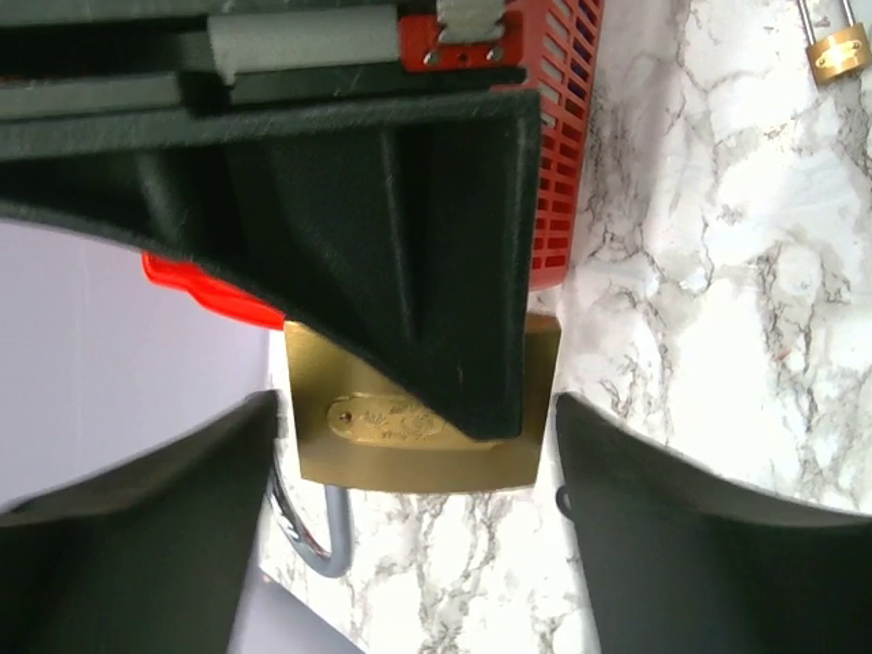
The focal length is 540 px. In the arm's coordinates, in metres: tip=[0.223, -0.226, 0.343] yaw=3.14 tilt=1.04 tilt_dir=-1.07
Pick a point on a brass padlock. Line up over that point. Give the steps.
Brass padlock: pixel (368, 436)
Where the gripper would land: (416, 400)
Offset right in the image ≈ 0.000 m
Offset up in the image ≈ -0.008 m
Image right, in the arm's axes = (cos(yaw), sin(yaw)) = (cos(3.14), sin(3.14)) = (-1.000, 0.002)
Image up, in the arm's axes = (-sin(yaw), cos(yaw)) = (-0.002, -1.000)
Move = offset right · image right + offset up · image up = 0.000 · (-1.000, 0.002) + (-0.008) · (-0.002, -1.000) = (0.000, 0.008) m
Goal = tip + move = (0.223, -0.226) + (0.000, 0.008) = (0.223, -0.218) m
Distance to move = √(0.000² + 0.008²) = 0.008 m
Already lined up (within 0.02 m)? 0.008 < 0.02, so yes
